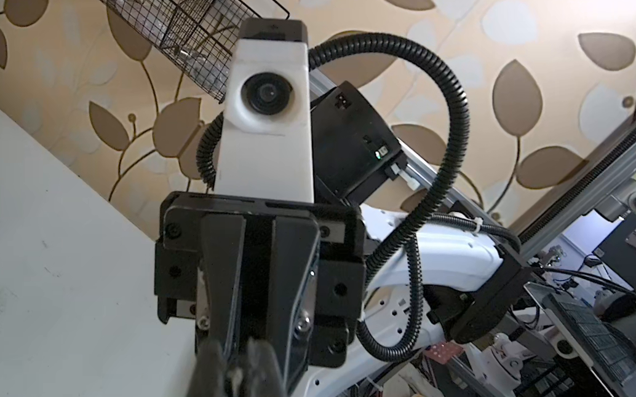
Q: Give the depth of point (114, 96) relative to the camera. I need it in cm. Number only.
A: 72.5
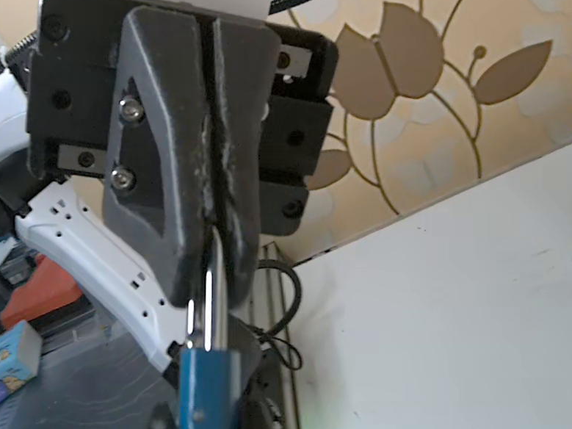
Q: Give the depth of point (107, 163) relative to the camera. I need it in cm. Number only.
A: 15.0
